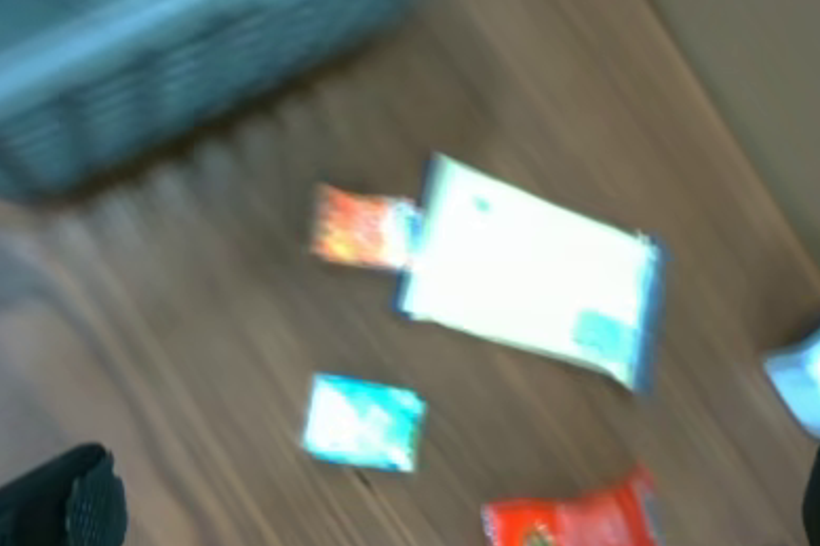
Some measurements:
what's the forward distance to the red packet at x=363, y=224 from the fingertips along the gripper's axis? 39.5 centimetres along the approach axis.
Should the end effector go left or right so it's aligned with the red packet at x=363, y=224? I'm going with left.
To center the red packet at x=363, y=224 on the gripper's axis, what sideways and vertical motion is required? You'd move 7.7 centimetres to the left and 14.5 centimetres down.
